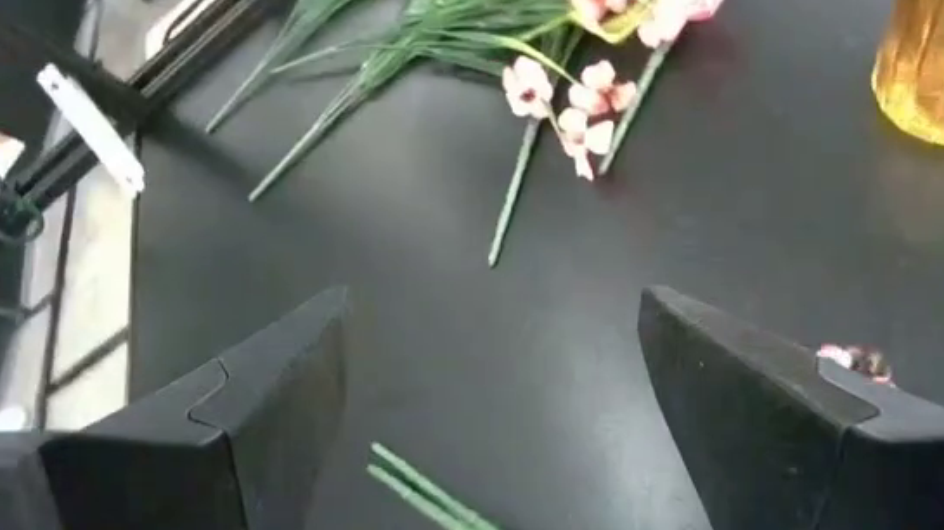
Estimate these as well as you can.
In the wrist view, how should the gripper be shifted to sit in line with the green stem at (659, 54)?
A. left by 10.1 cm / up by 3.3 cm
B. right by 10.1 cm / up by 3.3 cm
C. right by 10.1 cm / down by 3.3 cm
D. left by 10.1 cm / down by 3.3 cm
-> B
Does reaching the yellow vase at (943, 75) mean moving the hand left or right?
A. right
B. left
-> A
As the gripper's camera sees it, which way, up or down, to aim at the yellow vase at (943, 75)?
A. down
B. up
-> B
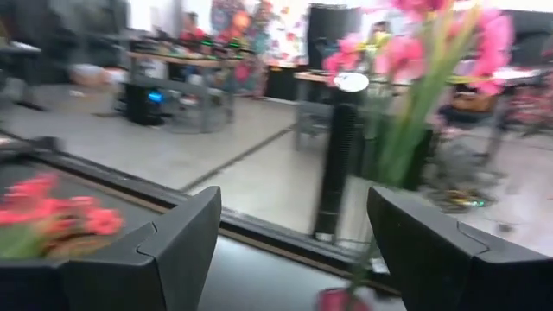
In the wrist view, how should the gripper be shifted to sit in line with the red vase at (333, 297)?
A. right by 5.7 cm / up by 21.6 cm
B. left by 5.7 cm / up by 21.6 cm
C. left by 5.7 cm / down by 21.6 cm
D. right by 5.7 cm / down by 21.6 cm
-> D
